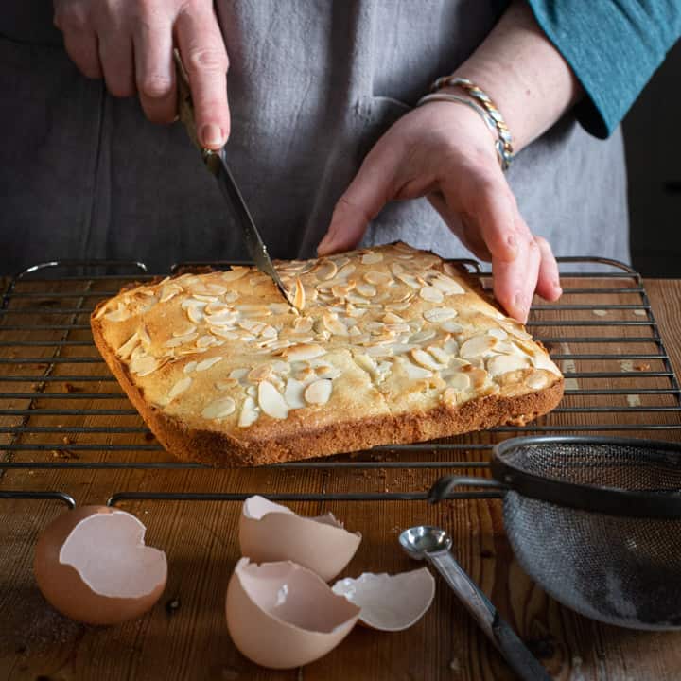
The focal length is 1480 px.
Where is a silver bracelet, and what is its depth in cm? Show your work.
Location: (481, 115)
Edges: (432, 93), (510, 161)
Size in the image = sqrt((510 - 432)^2 + (161 - 93)^2) = 103 px
Physical size: about 5.7 cm
Distance from the camera = focal length * physical size / size in the image = 1480 * 5.7 / 103 = 81.9 cm
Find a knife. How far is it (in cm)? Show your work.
Location: (226, 183)
Edges: (173, 51), (294, 308)
Size in the image = sqrt((294 - 173)^2 + (308 - 51)^2) = 284 px
Physical size: about 14.4 cm
Distance from the camera = focal length * physical size / size in the image = 1480 * 14.4 / 284 = 75.0 cm
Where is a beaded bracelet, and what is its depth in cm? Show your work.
Location: (488, 108)
Edges: (452, 76), (513, 154)
Size in the image = sqrt((513 - 452)^2 + (154 - 76)^2) = 99 px
Physical size: about 5.5 cm
Distance from the camera = focal length * physical size / size in the image = 1480 * 5.5 / 99 = 82.2 cm
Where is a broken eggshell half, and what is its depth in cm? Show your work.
Location: (98, 566)
Edges: (38, 542), (162, 591)
Size in the image = sqrt((162 - 38)^2 + (591 - 542)^2) = 133 px
Physical size: about 5.2 cm
Distance from the camera = focal length * physical size / size in the image = 1480 * 5.2 / 133 = 57.9 cm
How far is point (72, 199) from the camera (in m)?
0.892
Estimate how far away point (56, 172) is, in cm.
88.8
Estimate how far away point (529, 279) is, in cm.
74.4
